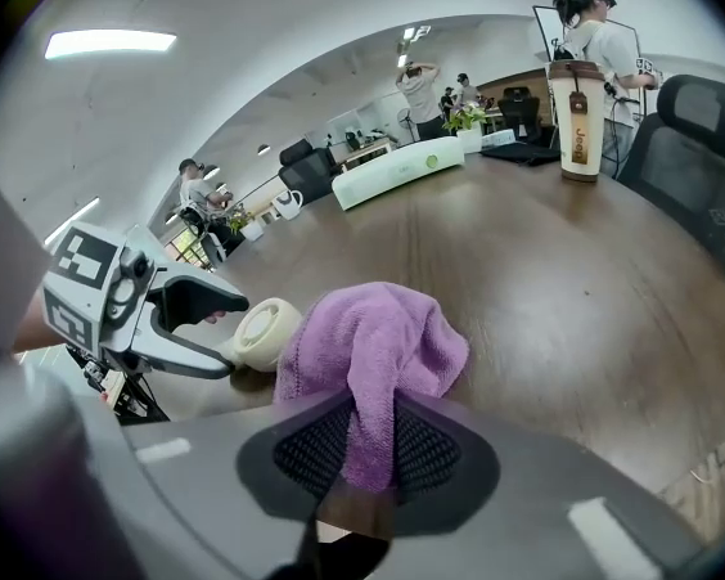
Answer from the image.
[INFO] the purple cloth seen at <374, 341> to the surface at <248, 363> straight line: 140 millimetres
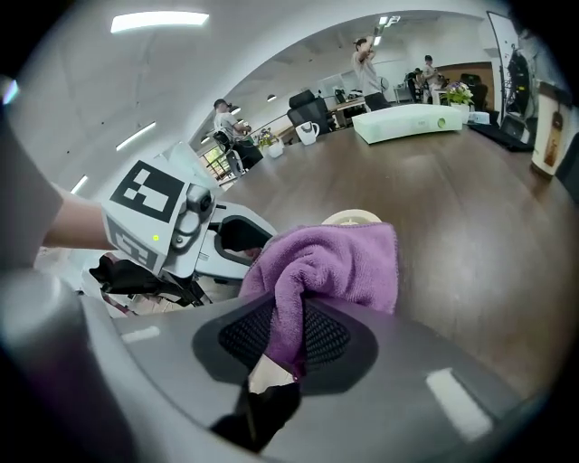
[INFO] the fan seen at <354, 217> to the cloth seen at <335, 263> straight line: 63 millimetres
